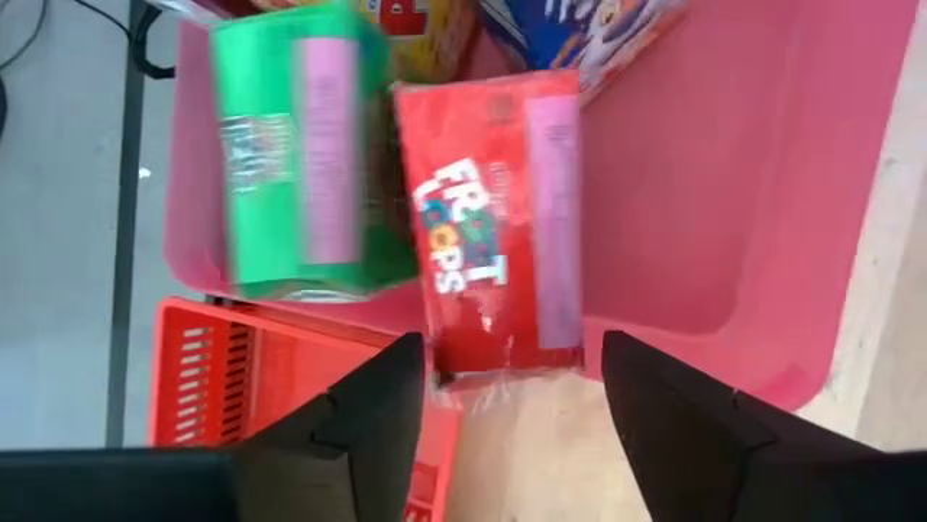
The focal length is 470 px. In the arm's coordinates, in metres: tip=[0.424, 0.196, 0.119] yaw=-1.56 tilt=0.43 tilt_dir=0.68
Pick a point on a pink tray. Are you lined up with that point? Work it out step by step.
Pink tray: at (724, 190)
Where the gripper would land: (510, 347)
Gap right in the picture ≈ 0.071 m
Gap up in the picture ≈ 0.049 m
Picture right, in the arm's axes = (cos(yaw), sin(yaw)) = (cos(-1.56), sin(-1.56)) = (0.011, -1.000)
Picture up, in the arm's axes = (-sin(yaw), cos(yaw)) = (1.000, 0.011)
Move = gap right × picture right + gap up × picture up = 0.071 × (0.011, -1.000) + 0.049 × (1.000, 0.011) = (0.050, -0.070) m
Target = tip + move = (0.424, 0.196) + (0.050, -0.070) = (0.474, 0.126) m
Distance to move = √(0.050² + (-0.070)²) = 0.086 m
Lined up (within 0.02 m)? 0.086 ≥ 0.02, so no
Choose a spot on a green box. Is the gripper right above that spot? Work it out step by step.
Green box: at (297, 151)
Where the gripper would land: (510, 347)
Gap right in the picture ≈ -0.040 m
Gap up in the picture ≈ 0.043 m
Picture right, in the arm's axes = (cos(yaw), sin(yaw)) = (cos(-1.56), sin(-1.56)) = (0.011, -1.000)
Picture up, in the arm's axes = (-sin(yaw), cos(yaw)) = (1.000, 0.011)
Move = gap right × picture right + gap up × picture up = -0.040 × (0.011, -1.000) + 0.043 × (1.000, 0.011) = (0.043, 0.040) m
Target = tip + move = (0.424, 0.196) + (0.043, 0.040) = (0.467, 0.236) m
Distance to move = √(0.043² + 0.040²) = 0.059 m
Lined up (within 0.02 m)? 0.059 ≥ 0.02, so no
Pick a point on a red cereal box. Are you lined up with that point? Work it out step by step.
Red cereal box: at (500, 234)
Where the gripper would land: (510, 347)
Gap right in the picture ≈ 0.000 m
Gap up in the picture ≈ 0.026 m
Picture right, in the arm's axes = (cos(yaw), sin(yaw)) = (cos(-1.56), sin(-1.56)) = (0.011, -1.000)
Picture up, in the arm's axes = (-sin(yaw), cos(yaw)) = (1.000, 0.011)
Move = gap right × picture right + gap up × picture up = 0.000 × (0.011, -1.000) + 0.026 × (1.000, 0.011) = (0.026, 0.000) m
Target = tip + move = (0.424, 0.196) + (0.026, 0.000) = (0.450, 0.196) m
Distance to move = √(0.026² + 0.000²) = 0.026 m
Lined up (within 0.02 m)? 0.026 ≥ 0.02, so no
